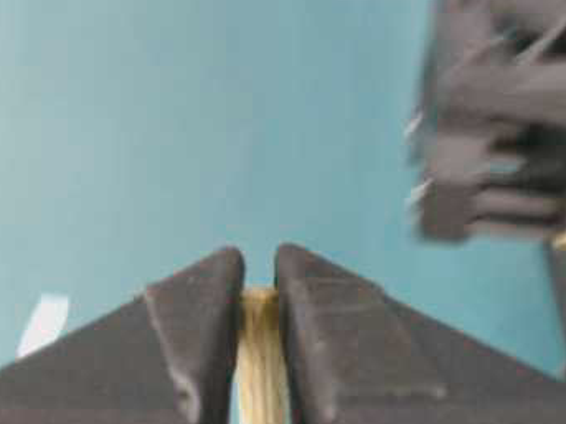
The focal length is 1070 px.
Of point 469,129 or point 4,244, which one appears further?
point 4,244

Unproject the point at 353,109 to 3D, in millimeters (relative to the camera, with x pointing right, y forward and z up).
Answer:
(23, 351, 33)

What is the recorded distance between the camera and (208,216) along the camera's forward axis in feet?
1.12

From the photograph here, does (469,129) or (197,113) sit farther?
(197,113)

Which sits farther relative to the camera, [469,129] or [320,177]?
[320,177]

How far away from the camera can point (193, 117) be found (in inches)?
13.96

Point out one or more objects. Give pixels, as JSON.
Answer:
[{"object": "rod", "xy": [259, 365]}]

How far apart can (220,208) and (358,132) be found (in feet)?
0.17

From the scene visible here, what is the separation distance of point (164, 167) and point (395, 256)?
81 mm

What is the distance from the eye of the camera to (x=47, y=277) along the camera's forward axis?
34.0 cm

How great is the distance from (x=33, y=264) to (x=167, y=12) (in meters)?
0.10

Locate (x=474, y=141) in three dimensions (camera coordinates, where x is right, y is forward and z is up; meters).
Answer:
(0.036, 0.206, 0.013)

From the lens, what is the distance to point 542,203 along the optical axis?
8.40 inches

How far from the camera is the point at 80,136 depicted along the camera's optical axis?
356 millimetres

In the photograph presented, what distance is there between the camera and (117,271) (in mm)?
339

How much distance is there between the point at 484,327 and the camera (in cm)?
32.1

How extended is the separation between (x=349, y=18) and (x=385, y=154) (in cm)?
5.2

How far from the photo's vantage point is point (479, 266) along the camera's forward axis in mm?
328
